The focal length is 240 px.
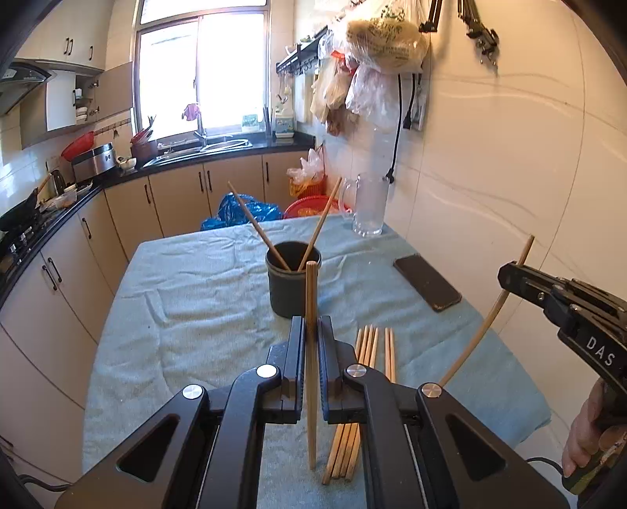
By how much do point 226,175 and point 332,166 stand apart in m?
0.64

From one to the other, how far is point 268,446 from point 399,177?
2.636ft

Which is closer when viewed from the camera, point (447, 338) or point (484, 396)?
point (484, 396)

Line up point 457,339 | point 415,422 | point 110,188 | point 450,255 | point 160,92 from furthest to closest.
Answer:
point 160,92 > point 110,188 > point 450,255 > point 457,339 > point 415,422

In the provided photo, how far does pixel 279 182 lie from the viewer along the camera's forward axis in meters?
1.49

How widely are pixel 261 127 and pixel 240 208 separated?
3.915ft

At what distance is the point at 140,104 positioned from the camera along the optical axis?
1.28 metres

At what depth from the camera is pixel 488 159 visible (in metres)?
0.41

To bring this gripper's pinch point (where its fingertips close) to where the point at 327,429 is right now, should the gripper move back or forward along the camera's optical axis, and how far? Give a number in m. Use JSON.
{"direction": "forward", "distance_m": 0.101}

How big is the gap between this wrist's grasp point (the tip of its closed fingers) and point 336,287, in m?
0.32

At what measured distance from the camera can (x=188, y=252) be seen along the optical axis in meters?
0.52

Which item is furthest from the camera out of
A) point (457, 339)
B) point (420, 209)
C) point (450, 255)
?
point (420, 209)

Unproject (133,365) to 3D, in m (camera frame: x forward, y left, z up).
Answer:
(0.267, 0.272, -0.161)

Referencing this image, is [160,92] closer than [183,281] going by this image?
No

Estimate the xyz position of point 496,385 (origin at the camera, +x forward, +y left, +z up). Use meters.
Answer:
(0.251, -0.285, -0.193)

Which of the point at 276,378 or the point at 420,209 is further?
the point at 420,209

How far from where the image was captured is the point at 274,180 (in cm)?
146.7

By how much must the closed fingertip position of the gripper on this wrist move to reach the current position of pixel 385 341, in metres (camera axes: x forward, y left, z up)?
(0.209, -0.112, -0.089)

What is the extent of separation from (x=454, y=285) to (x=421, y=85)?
0.59 meters

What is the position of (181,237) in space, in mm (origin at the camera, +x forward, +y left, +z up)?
(576, 348, 60)

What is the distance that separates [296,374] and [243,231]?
566mm

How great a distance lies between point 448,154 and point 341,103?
557mm

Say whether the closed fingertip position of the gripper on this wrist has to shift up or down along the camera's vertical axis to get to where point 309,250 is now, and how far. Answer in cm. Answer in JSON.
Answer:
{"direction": "up", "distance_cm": 4.9}

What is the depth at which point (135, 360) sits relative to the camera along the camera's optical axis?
27.5 centimetres

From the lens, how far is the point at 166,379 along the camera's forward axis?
26.3 cm

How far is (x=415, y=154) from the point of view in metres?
0.64

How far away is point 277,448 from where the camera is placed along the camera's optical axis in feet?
0.68
